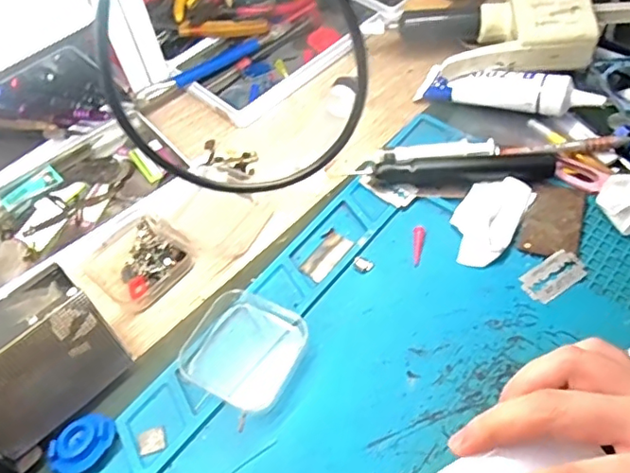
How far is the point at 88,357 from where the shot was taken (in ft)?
1.011

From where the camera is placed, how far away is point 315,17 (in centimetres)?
51.7

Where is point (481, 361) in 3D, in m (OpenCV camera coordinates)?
(0.097, 0.073, 0.328)

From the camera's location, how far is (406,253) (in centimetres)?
37.4

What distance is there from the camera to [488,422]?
26.6cm

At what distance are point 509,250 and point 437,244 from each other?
0.152 ft

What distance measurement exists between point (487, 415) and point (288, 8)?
1.340ft

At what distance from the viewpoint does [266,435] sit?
1.023 ft

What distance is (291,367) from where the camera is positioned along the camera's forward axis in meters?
0.330

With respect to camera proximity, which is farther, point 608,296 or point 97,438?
point 608,296

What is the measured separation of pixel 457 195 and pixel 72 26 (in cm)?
30.7

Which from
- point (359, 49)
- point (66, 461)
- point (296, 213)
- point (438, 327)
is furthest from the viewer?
point (296, 213)

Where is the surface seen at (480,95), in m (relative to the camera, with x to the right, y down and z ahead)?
(0.130, -0.111, 0.441)

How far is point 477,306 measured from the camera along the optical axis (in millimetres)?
349

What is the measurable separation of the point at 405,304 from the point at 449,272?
0.037 m

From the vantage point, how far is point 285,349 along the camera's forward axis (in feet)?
1.103

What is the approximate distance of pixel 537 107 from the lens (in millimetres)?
420

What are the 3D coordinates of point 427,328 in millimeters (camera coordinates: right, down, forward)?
(68, 56, 343)

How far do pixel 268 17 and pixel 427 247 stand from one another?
28.2cm

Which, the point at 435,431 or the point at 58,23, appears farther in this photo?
the point at 58,23

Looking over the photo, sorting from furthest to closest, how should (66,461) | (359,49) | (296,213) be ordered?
(296,213) > (66,461) > (359,49)

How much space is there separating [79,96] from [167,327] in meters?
0.225

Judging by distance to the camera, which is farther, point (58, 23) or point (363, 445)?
point (58, 23)
